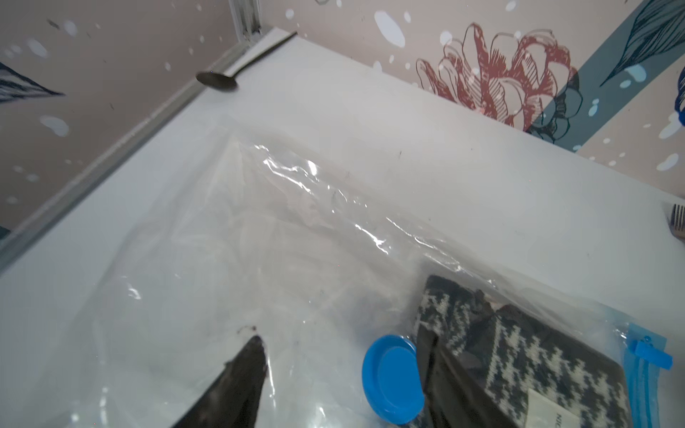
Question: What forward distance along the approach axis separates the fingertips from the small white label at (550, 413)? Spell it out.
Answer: Four centimetres

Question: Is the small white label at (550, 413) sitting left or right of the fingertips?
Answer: Right

